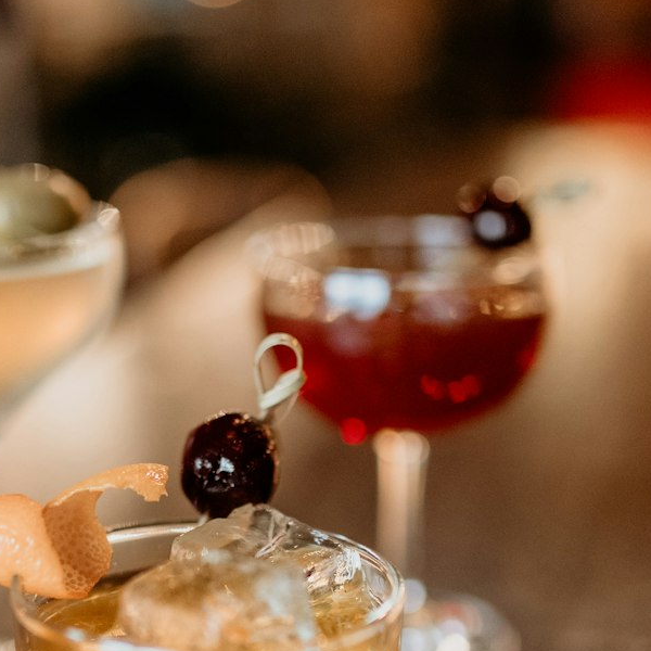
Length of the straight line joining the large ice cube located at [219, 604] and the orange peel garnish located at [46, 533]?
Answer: 5.2 centimeters
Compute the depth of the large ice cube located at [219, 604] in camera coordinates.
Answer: 45.0 centimeters
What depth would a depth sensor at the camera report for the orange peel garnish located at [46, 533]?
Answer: 48.6 centimeters
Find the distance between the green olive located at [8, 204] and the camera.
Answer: 63.4 centimeters
